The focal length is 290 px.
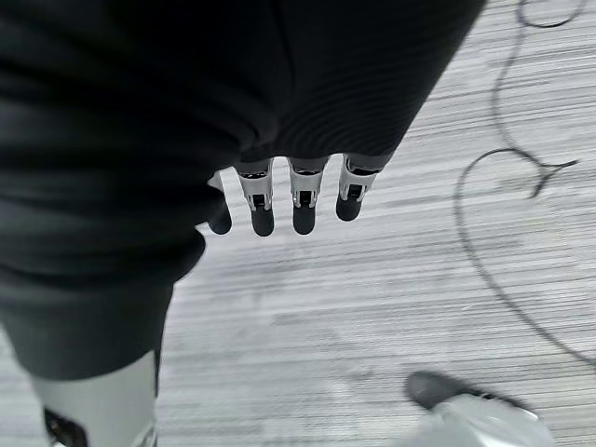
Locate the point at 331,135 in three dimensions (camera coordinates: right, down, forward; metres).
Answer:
(0.014, -0.030, 0.086)

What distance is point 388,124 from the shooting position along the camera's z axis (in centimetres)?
8.0

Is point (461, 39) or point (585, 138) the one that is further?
point (585, 138)

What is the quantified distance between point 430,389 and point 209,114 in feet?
2.105

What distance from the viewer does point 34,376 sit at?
0.060 meters

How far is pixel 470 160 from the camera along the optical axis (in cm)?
60.4

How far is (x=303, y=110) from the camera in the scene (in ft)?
0.237

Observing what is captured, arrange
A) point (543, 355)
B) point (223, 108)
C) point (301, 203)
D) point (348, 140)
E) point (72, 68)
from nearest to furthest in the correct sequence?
point (72, 68), point (223, 108), point (348, 140), point (301, 203), point (543, 355)

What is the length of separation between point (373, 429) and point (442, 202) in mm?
460

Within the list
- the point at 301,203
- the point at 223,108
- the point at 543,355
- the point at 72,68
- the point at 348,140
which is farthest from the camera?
the point at 543,355

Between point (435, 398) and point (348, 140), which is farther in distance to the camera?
point (435, 398)

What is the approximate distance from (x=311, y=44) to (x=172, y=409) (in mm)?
741

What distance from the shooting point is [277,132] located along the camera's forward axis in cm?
8.2

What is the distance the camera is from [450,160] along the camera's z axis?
61.2 cm

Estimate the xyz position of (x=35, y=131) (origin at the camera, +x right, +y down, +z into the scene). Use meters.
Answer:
(-0.035, -0.015, 0.042)

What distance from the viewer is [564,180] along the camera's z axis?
565 millimetres

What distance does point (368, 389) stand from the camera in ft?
1.860

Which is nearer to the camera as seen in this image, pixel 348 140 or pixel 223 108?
pixel 223 108

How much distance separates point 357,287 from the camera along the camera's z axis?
1.973 feet

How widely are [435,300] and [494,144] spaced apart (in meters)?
0.340

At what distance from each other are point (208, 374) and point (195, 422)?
0.097m

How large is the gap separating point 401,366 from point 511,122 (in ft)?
1.770

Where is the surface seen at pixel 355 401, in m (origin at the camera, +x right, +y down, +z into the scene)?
(0.137, 0.313, 0.567)
